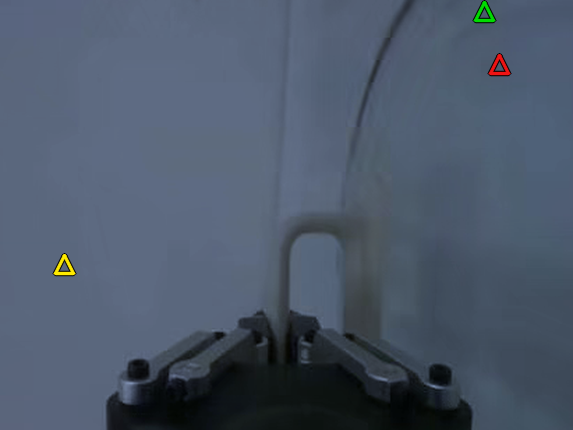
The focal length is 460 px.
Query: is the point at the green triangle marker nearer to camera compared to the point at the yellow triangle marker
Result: Yes.
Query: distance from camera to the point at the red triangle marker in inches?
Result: 8.2 in.
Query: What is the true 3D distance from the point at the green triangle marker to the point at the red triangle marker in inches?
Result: 1.2 in.
